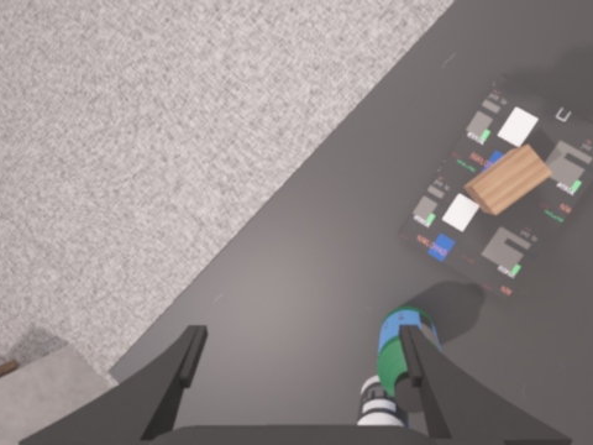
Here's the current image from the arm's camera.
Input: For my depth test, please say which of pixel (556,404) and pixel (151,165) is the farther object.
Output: pixel (151,165)
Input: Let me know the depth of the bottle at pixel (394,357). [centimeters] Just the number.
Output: 34.4
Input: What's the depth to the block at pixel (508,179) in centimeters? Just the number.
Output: 35.2
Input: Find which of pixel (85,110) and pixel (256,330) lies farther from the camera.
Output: pixel (85,110)
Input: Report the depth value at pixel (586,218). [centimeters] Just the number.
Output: 39.2
